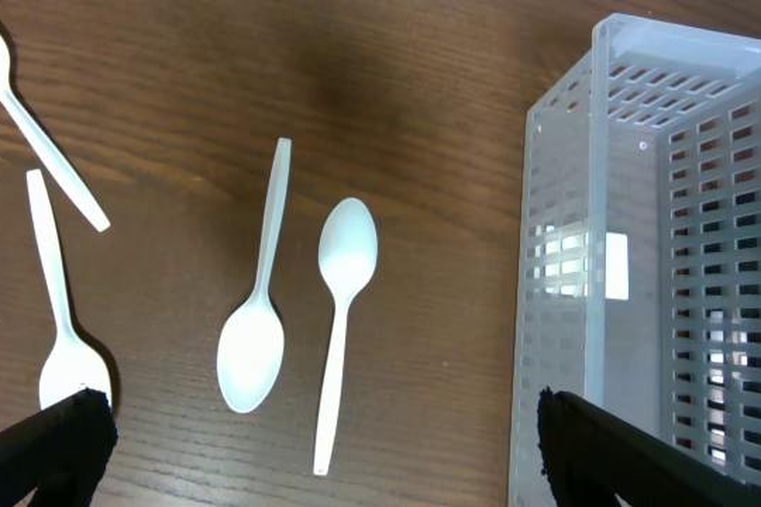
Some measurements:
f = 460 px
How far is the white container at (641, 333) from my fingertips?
31 centimeters.
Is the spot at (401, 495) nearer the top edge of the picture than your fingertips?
No.
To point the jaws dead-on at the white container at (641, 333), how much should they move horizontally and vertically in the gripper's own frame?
22 centimeters right; 11 centimeters down.
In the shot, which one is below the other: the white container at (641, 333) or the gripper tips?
The gripper tips.
